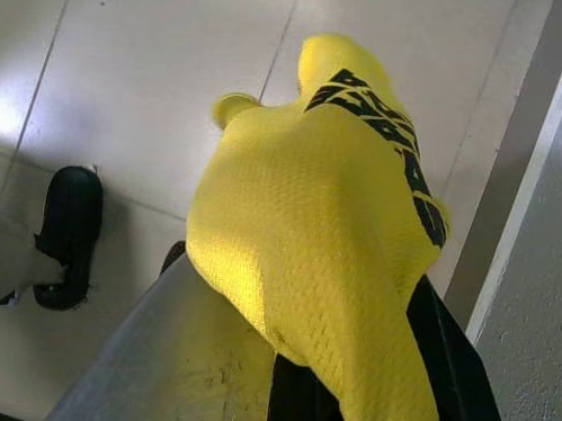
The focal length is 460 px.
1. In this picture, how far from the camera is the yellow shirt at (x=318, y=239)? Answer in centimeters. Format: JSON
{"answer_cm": 6.6}
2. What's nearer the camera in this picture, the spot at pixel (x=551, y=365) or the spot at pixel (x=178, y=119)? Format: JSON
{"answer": "spot at pixel (x=551, y=365)"}
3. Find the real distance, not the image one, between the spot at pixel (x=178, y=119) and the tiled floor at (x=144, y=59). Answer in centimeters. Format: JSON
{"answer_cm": 9.0}
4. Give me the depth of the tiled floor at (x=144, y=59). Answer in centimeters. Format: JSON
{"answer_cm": 60.6}
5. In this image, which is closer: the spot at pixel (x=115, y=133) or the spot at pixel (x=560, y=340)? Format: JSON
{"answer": "spot at pixel (x=560, y=340)"}
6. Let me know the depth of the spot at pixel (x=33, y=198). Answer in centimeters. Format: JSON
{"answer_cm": 63.5}
